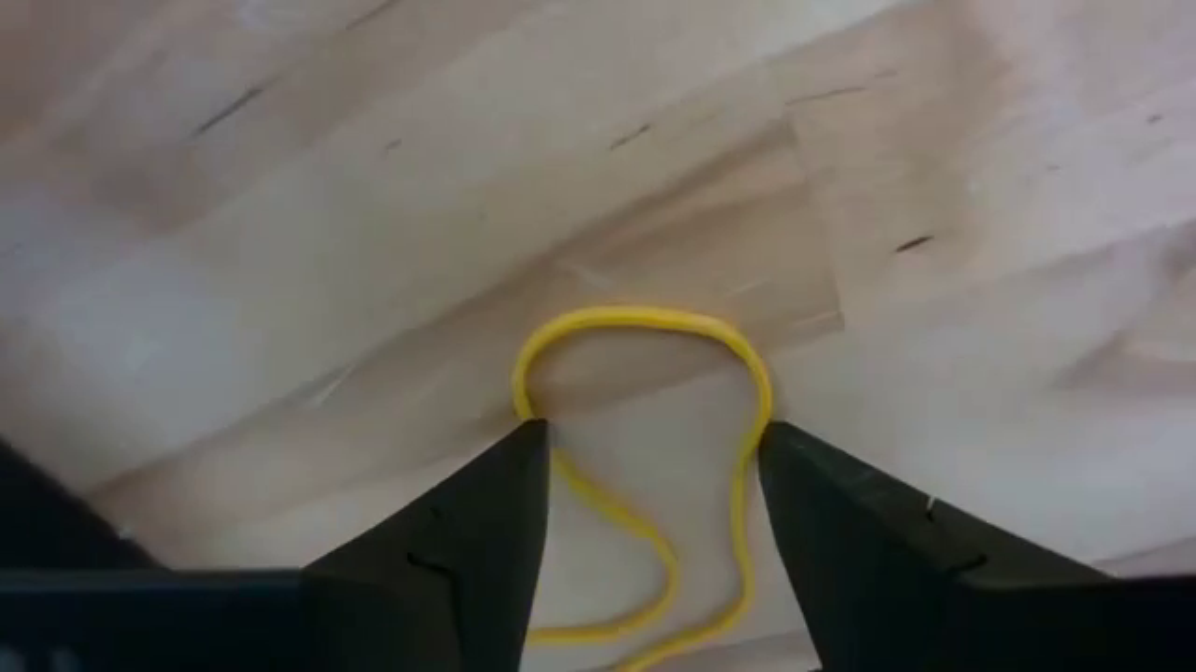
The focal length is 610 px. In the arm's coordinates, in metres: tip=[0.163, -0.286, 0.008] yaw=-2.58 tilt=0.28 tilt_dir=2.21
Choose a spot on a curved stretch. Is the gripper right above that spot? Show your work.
Curved stretch: at (621, 316)
Where the gripper would land: (654, 407)
Offset right in the image ~ -0.006 m
Offset up in the image ~ 0.023 m
Image right, in the arm's axes = (cos(yaw), sin(yaw)) = (cos(-2.58), sin(-2.58)) = (-0.846, -0.533)
Image up, in the arm's axes = (-sin(yaw), cos(yaw)) = (0.533, -0.846)
Move = offset right * image right + offset up * image up = -0.006 * (-0.846, -0.533) + 0.023 * (0.533, -0.846) = (0.017, -0.016) m
Target = tip + move = (0.163, -0.286) + (0.017, -0.016) = (0.180, -0.302) m
Length of the move = sqrt(0.017**2 + (-0.016)**2) = 0.023 m
Lined up (within 0.02 m)? 0.023 >= 0.02, so no
